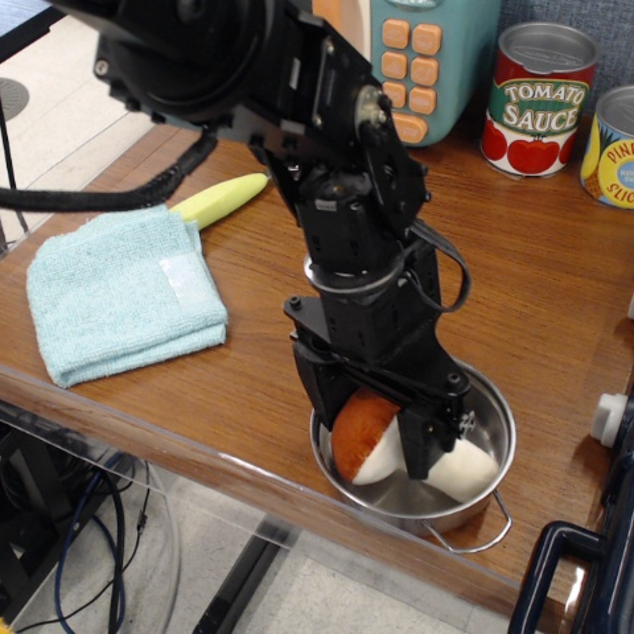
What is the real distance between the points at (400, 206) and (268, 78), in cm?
9.1
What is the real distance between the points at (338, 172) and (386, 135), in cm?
3.2
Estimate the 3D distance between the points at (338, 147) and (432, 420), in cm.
13.0
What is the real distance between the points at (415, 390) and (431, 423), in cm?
1.7
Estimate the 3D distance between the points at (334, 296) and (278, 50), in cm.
10.8
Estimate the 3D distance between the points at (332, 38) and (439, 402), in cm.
15.6
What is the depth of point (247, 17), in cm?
19.1
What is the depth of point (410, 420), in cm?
33.3
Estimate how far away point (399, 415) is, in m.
0.337
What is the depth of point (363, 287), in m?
0.305
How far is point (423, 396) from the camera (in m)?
0.332
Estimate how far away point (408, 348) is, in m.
0.339
